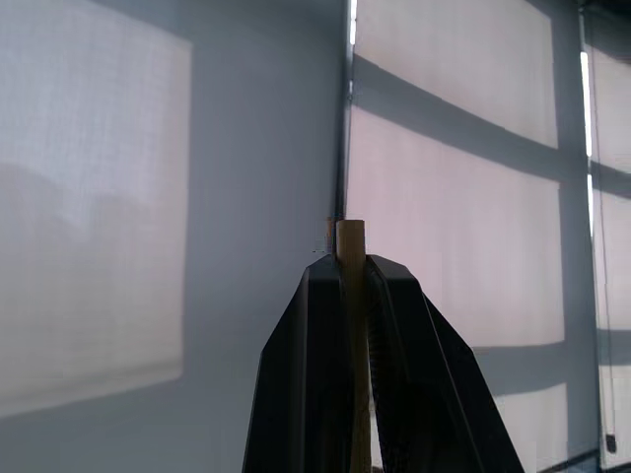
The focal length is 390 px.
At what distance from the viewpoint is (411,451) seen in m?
0.064

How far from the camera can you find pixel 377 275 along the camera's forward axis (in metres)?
0.083

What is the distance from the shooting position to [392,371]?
6.5cm

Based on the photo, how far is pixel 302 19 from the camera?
2.518 feet

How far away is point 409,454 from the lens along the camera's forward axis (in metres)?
0.064

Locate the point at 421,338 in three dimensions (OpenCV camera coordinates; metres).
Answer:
(0.018, 0.017, 0.066)

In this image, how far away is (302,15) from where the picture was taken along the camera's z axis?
76.8 cm

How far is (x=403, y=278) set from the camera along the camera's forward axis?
0.255 feet

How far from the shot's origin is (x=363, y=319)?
8.9 cm

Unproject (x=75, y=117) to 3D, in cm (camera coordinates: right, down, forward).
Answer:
(-34.2, -17.4, 54.8)

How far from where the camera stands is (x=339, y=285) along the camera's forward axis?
7.8cm

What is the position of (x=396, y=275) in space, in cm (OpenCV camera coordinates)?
(1.7, 0.7, 8.0)
